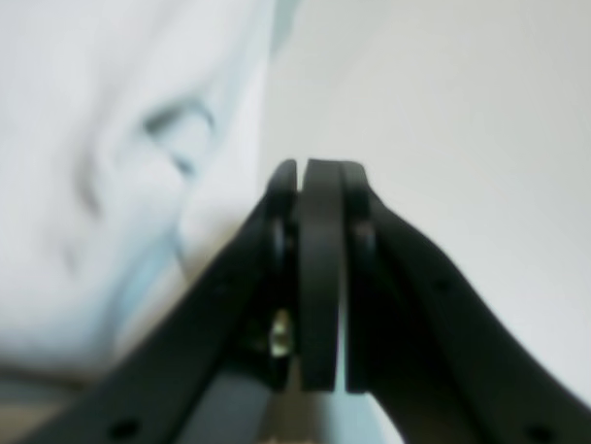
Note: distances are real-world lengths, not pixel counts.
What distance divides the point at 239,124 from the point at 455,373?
0.100 meters

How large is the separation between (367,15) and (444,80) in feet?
0.109

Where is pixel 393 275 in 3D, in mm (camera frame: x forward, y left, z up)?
(85, -16, -9)

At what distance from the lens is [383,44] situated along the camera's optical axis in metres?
0.166

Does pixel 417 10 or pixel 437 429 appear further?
pixel 417 10

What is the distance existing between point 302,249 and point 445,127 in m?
0.085

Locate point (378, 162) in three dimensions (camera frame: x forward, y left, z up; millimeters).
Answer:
(150, -24, 17)

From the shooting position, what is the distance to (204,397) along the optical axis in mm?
63

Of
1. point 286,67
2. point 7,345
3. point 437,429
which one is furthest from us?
point 286,67

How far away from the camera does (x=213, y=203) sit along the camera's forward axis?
133 mm

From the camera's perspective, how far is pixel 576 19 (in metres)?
0.173

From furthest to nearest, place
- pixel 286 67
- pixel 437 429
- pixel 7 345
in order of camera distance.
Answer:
pixel 286 67 → pixel 7 345 → pixel 437 429

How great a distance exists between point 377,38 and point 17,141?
0.346ft

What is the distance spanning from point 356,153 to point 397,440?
7.7cm

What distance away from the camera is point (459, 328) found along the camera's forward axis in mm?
70

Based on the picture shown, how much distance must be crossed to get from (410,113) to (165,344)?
11.1 cm

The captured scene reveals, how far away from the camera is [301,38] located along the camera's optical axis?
16.7 centimetres

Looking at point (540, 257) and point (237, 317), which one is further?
point (540, 257)

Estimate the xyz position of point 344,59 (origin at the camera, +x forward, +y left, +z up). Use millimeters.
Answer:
(164, -16, 49)

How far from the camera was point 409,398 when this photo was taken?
0.079 meters

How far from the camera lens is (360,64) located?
16.3 cm

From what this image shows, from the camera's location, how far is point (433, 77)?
0.162m
